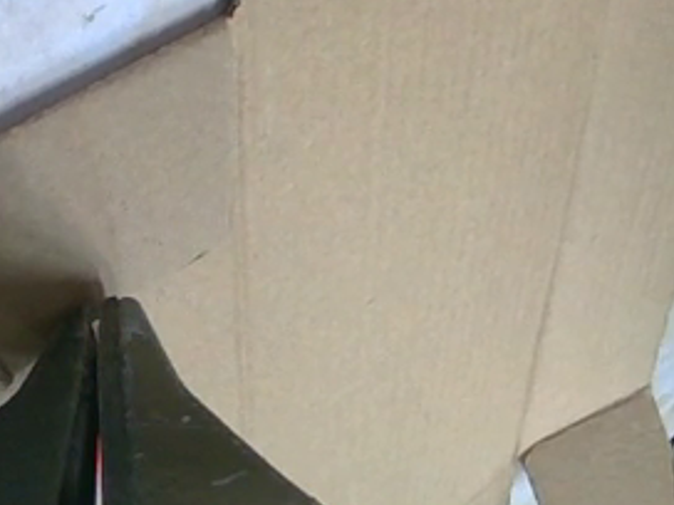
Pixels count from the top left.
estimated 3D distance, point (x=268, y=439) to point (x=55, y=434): 12 cm
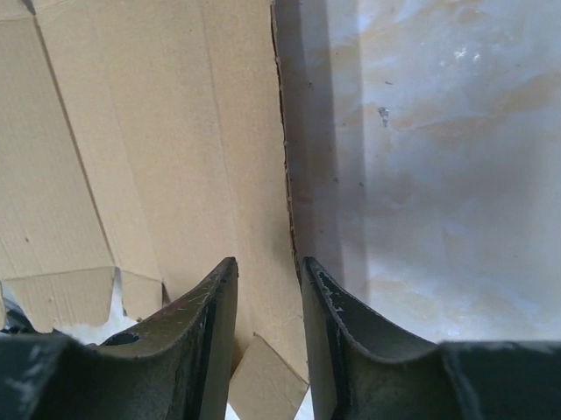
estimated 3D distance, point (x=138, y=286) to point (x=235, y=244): 12 cm
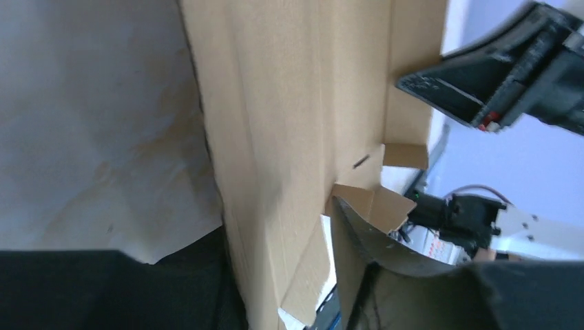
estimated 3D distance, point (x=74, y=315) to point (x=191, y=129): 12 cm
